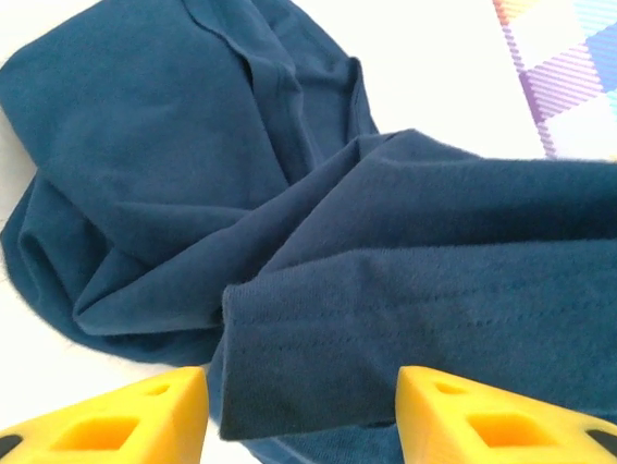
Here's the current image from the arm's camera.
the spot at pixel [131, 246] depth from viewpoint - 198 millimeters
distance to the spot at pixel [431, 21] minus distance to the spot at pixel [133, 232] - 335 millimeters
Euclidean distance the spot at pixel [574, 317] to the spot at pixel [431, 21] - 524 millimeters
